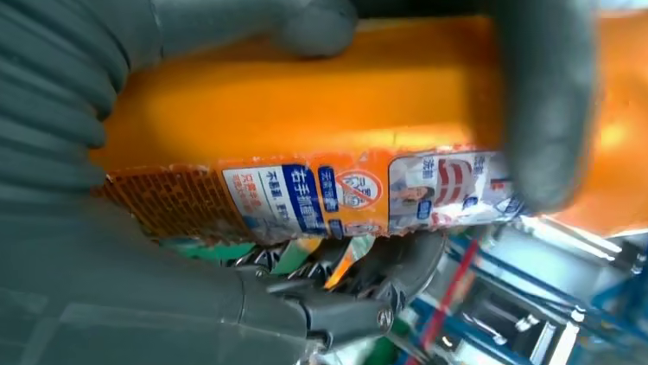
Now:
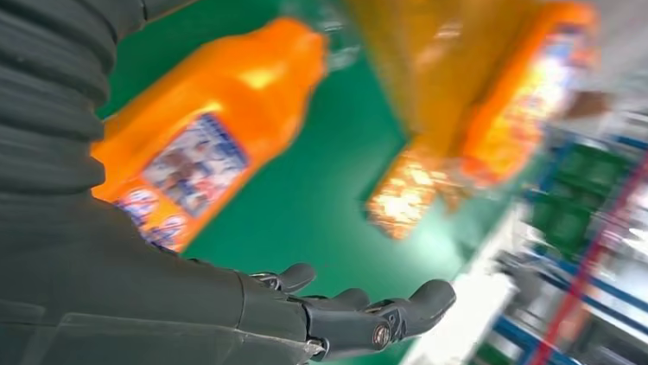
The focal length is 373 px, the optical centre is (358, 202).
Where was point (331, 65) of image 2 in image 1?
hidden
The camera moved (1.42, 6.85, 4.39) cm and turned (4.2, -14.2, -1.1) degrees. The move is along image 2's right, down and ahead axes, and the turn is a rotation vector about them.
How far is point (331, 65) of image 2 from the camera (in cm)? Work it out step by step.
Match in image 1: hidden, so can't triangulate
Depth by eye ≈ 35.4 cm
